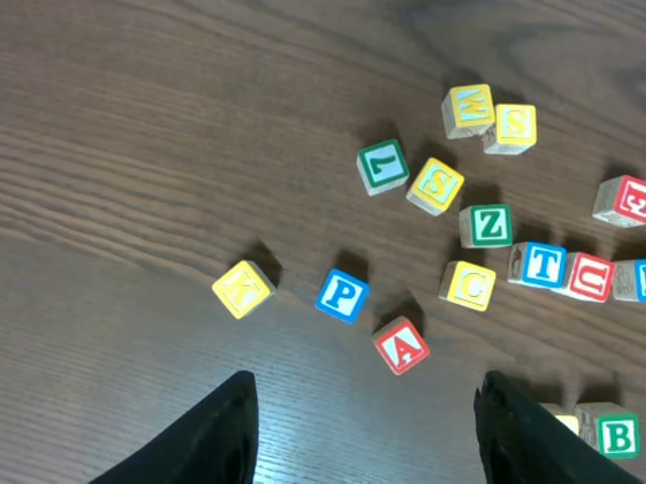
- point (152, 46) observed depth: 35.9 cm
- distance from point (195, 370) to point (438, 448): 19.3 cm
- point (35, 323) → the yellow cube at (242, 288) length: 16.6 cm
